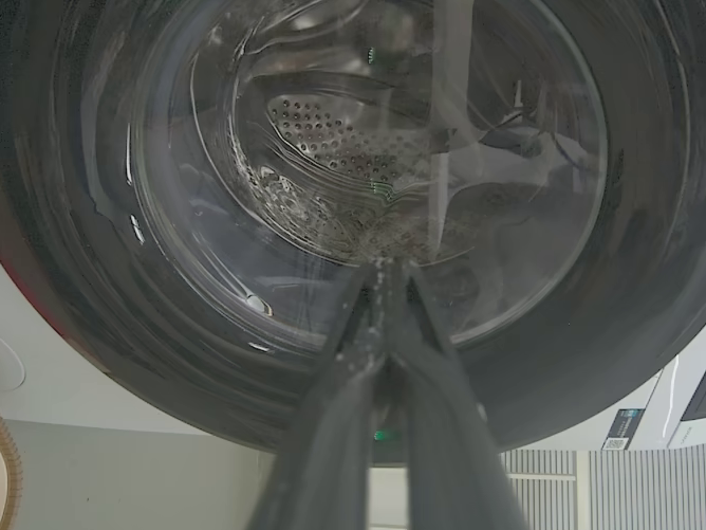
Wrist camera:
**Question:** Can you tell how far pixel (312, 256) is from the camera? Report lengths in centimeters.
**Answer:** 43.4 centimeters

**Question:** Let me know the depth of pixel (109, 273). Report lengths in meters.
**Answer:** 0.386 meters

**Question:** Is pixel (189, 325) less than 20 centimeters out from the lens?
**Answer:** nope

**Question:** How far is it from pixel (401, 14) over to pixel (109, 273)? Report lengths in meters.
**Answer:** 0.270 meters

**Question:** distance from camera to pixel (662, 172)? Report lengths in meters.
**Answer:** 0.288 meters

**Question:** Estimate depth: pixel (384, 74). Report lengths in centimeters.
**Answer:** 34.0 centimeters

